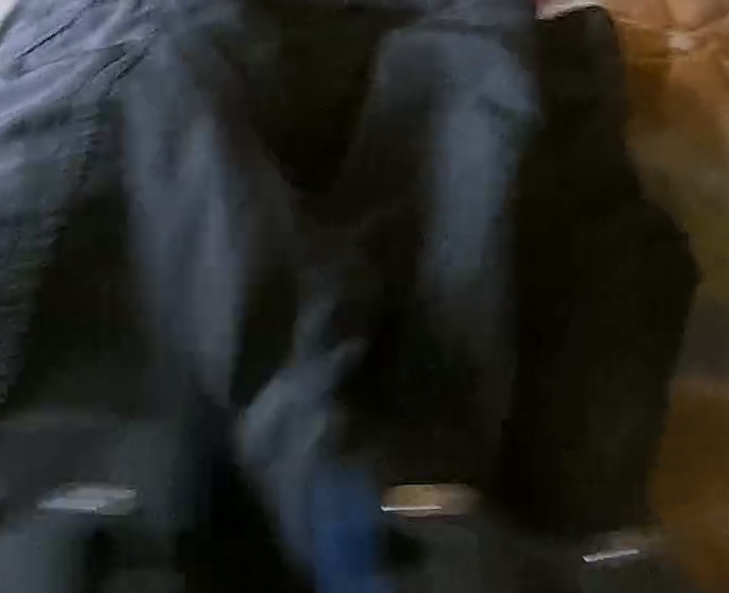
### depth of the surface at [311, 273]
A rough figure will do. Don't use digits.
One hundred forty-seven millimetres

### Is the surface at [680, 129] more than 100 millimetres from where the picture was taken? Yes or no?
Yes

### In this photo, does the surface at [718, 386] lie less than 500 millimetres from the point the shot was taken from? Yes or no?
Yes

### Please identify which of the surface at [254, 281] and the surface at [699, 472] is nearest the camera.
The surface at [254, 281]

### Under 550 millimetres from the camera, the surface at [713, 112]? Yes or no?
Yes

